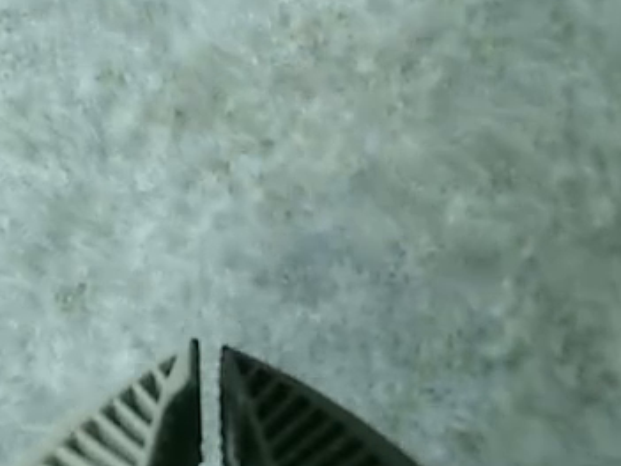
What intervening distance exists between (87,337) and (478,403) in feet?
0.21

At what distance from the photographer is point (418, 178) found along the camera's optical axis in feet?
0.43

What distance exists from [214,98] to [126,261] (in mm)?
31

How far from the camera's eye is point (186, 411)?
0.11 m

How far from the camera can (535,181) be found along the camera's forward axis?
5.09 inches

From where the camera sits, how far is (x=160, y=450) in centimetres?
9.6

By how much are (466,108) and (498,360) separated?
0.04 m

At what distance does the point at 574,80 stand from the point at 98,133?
0.08 meters

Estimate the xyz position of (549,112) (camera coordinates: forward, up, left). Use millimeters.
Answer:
(129, 19, -38)

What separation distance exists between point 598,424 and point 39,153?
101 mm

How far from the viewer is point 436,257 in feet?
0.43

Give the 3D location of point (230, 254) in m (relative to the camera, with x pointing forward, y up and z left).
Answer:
(0.132, -0.004, 0.013)

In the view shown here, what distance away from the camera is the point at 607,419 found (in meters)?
0.13

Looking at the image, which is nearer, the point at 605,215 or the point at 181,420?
the point at 181,420

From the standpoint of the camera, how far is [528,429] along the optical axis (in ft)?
0.42

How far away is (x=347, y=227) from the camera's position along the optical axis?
13.1 centimetres

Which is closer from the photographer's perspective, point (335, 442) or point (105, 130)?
point (335, 442)

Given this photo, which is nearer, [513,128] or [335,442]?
[335,442]

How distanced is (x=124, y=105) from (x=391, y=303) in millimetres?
55

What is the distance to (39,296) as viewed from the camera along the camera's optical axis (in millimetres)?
135

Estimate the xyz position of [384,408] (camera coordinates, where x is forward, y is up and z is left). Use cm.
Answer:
(13.0, -2.8, -1.2)
